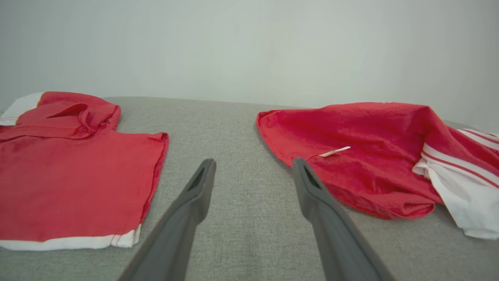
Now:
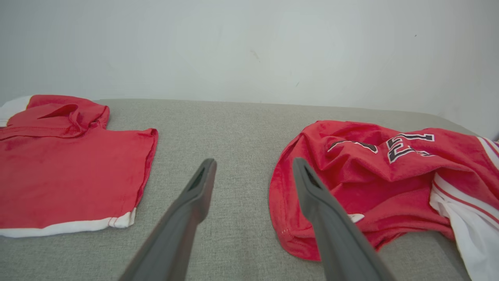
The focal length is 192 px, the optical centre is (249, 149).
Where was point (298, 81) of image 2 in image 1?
[316, 82]
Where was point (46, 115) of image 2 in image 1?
[55, 115]
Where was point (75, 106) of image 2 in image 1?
[85, 105]
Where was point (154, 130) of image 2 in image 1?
[165, 134]
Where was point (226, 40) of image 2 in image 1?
[243, 37]
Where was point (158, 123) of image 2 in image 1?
[170, 125]
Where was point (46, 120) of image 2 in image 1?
[55, 119]
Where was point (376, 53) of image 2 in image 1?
[402, 55]
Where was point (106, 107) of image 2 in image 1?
[117, 107]
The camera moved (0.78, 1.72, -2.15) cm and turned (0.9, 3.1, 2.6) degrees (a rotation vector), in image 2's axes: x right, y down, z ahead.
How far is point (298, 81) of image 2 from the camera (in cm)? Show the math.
Same point in image 1: (316, 82)
Lens distortion: small
Without the rotation = (316, 82) rotated by (-0.9, -3.1, -2.6) degrees = (301, 84)
Parallax in x = 301 - 298 = 3 px, too small to triangulate
Depth ≈ 64.9 cm
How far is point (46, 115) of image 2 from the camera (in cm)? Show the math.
Same point in image 1: (55, 115)
Lens distortion: too large to triangulate
Depth ≈ 25.8 cm
